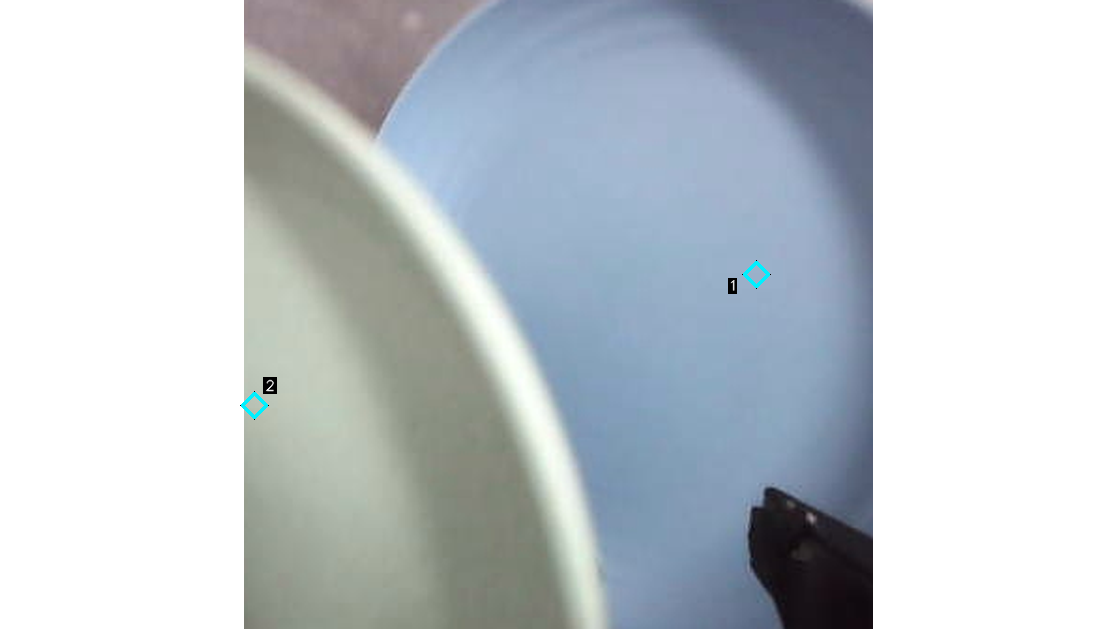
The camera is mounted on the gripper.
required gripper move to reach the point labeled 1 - right by 78 mm, up by 9 mm, forward by 111 mm
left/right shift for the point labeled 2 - left by 48 mm
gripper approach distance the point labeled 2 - 59 mm
